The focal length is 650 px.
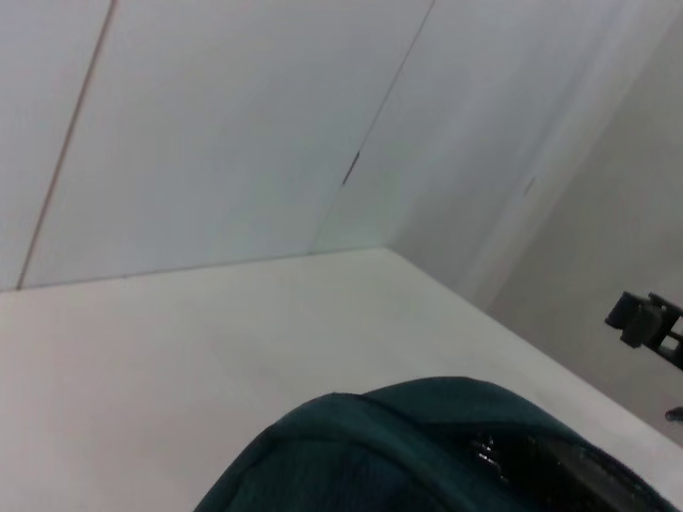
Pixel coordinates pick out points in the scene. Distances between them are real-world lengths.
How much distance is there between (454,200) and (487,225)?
0.895 feet

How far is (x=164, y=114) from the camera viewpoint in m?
0.49

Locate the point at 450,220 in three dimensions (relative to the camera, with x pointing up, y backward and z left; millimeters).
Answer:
(70, -1164, -208)

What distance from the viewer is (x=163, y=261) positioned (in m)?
0.60

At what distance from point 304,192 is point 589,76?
0.83m

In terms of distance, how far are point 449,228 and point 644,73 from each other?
2.680 feet

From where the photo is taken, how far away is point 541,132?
4.150 feet

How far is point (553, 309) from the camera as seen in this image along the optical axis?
1.80 meters

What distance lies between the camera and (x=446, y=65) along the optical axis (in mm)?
801

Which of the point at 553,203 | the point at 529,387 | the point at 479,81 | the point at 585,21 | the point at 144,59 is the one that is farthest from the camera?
the point at 553,203

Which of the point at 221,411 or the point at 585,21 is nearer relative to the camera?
the point at 221,411

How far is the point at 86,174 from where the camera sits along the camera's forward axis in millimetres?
466

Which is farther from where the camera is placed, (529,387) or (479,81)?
(479,81)

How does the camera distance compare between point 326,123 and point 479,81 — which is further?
point 479,81

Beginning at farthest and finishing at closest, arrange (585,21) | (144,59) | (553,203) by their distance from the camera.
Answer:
(553,203)
(585,21)
(144,59)

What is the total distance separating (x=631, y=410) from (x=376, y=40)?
4.817 ft

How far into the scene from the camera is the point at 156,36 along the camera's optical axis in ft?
1.46

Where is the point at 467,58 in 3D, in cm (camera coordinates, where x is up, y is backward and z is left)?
(25.6, -83.3, -17.0)

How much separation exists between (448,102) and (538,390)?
0.39 metres

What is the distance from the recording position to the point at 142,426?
41.8 centimetres

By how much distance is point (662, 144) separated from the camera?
1.63 metres

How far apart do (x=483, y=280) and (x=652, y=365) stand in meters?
0.51

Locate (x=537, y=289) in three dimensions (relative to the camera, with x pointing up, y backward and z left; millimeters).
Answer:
(-85, -1816, -564)
